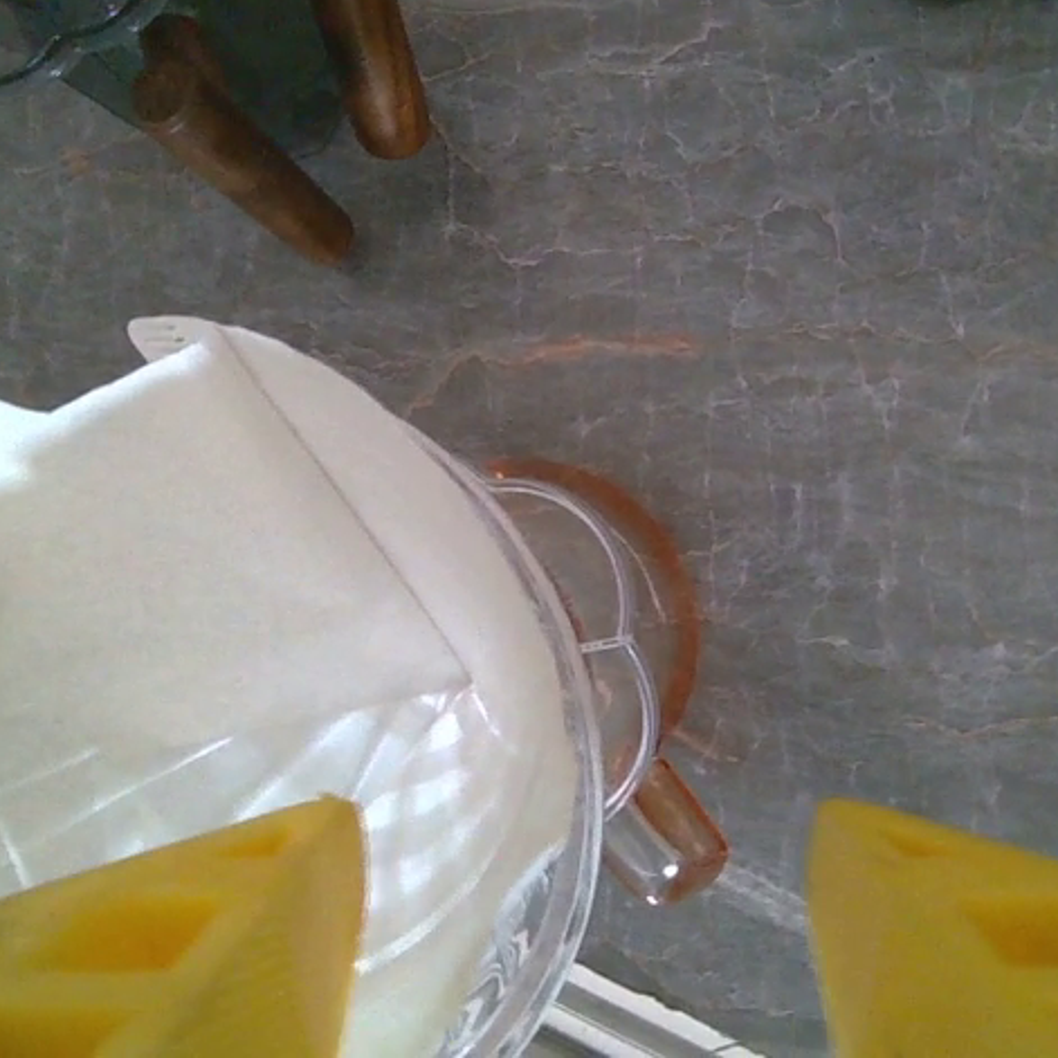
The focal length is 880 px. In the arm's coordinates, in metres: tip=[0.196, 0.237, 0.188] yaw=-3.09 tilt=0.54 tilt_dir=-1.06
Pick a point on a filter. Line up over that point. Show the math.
Filter: pixel (151, 589)
Going straight down, the gripper lands at: (738, 644)
Gap right in the picture ~ -0.064 m
Gap up in the picture ~ 0.025 m
Picture right, in the arm's axes = (cos(yaw), sin(yaw)) = (cos(-3.09), sin(-3.09)) = (-0.999, -0.052)
Picture up, in the arm's axes = (-sin(yaw), cos(yaw)) = (0.052, -0.999)
Move = gap right * picture right + gap up * picture up = -0.064 * (-0.999, -0.052) + 0.025 * (0.052, -0.999) = (0.065, -0.022) m
Goal = tip + move = (0.196, 0.237) + (0.065, -0.022) = (0.261, 0.215) m
Length of the move = sqrt(0.065**2 + (-0.022)**2) = 0.069 m
Already lined up (within 0.02 m)? 0.069 >= 0.02, so no
